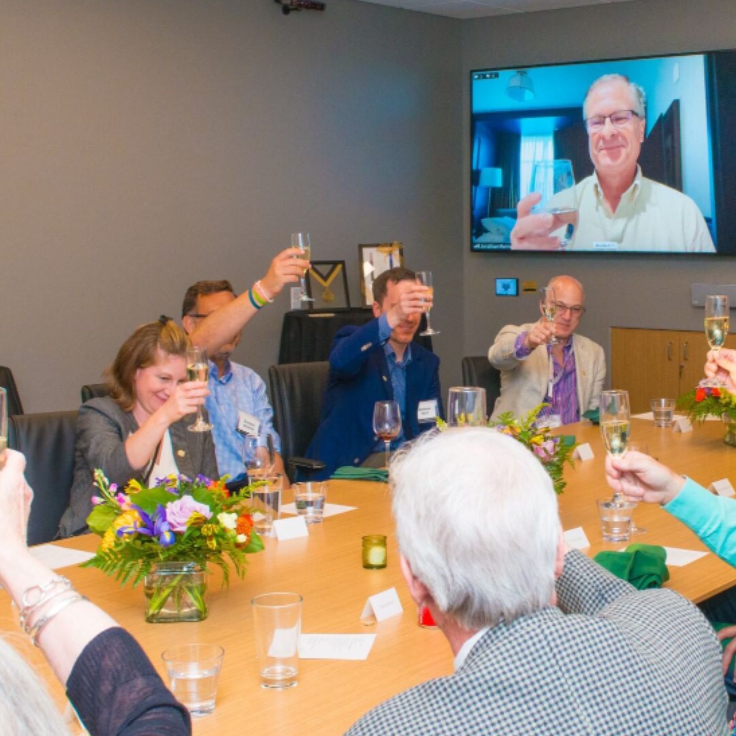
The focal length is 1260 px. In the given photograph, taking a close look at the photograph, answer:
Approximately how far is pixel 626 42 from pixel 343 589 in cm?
637

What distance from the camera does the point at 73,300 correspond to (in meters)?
6.80

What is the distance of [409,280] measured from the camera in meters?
4.86

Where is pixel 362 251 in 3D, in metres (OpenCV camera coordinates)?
(-0.03, -0.76, 8.35)

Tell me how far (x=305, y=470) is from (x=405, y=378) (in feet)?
2.25

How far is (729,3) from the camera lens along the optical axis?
313 inches

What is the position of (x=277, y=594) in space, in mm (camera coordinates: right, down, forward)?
(-168, 420, 2336)

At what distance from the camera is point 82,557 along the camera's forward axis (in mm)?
3156

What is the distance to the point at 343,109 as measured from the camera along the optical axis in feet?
27.3

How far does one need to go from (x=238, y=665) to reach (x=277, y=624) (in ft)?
0.54

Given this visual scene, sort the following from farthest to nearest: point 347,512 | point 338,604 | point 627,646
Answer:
point 347,512 > point 338,604 > point 627,646

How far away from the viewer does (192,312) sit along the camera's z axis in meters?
4.98

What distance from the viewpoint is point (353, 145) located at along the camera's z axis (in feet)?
27.5

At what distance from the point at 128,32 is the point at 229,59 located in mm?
735

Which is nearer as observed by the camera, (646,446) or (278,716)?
(278,716)

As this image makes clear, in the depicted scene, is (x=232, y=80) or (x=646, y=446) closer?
(x=646, y=446)

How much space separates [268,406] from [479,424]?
1.70 m

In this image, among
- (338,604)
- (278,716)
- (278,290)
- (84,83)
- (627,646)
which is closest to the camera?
(627,646)

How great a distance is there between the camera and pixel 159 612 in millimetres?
2641

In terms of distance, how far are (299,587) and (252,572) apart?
175 mm

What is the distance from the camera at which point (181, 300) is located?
7.42 m

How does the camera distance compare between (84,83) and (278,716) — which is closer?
(278,716)

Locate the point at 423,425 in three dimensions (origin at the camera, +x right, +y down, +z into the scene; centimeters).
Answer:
(23, 24, 518)
